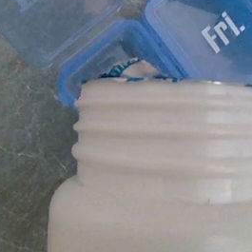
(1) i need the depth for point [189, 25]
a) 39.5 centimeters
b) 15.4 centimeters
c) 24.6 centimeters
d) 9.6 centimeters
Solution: d
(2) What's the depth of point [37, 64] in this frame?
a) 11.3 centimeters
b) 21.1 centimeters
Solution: a
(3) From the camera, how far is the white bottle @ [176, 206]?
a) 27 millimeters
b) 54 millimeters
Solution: b
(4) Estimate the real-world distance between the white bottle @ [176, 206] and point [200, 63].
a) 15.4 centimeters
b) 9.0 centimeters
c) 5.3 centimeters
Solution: c
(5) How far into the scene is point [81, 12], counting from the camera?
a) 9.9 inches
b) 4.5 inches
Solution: b
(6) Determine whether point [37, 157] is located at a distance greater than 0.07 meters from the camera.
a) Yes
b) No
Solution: a
